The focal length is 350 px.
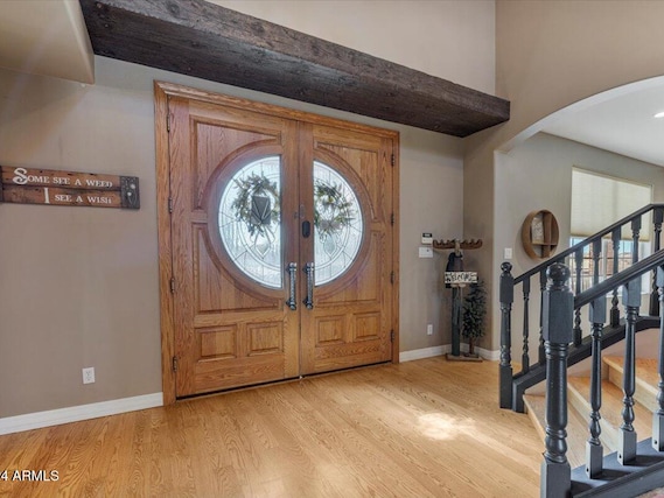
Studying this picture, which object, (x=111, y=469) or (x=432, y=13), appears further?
(x=432, y=13)

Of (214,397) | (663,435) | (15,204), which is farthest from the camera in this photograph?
(214,397)

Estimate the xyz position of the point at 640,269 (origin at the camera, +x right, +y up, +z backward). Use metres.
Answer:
(1.34, -0.09, -1.46)

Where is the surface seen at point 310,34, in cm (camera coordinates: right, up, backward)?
(-17, 174, -283)

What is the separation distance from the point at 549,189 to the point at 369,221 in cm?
277

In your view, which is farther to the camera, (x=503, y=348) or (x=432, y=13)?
(x=432, y=13)

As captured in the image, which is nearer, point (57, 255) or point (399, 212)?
point (57, 255)

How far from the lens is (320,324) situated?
343 centimetres

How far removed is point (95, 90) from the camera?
2590mm

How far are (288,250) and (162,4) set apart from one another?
1948 millimetres

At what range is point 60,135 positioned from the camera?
8.26ft

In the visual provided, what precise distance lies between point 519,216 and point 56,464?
187 inches

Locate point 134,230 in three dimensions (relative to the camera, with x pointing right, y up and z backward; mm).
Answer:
(-1490, 142, -2713)

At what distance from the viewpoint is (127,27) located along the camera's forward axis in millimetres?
2244

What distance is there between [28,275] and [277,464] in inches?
81.8

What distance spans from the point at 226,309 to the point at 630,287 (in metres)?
2.73

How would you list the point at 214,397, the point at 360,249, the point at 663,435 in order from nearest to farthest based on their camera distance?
the point at 663,435 < the point at 214,397 < the point at 360,249

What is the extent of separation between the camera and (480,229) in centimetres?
397

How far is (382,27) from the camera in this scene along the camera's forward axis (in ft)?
10.3

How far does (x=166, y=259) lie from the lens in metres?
2.80

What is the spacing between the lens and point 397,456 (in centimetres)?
200

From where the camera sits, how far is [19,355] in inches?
95.8

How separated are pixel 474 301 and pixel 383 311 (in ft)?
3.42
